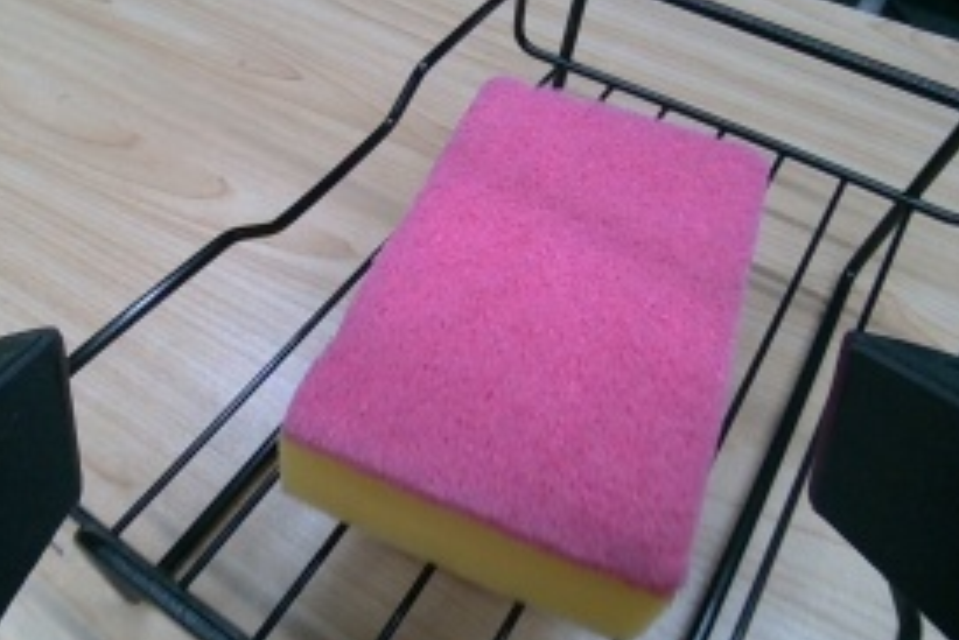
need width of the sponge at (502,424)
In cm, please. around 6.7 cm
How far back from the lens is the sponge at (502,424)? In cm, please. around 12.8 cm
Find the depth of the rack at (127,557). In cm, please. around 13.4 cm
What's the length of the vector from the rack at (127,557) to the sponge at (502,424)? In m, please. around 0.070 m
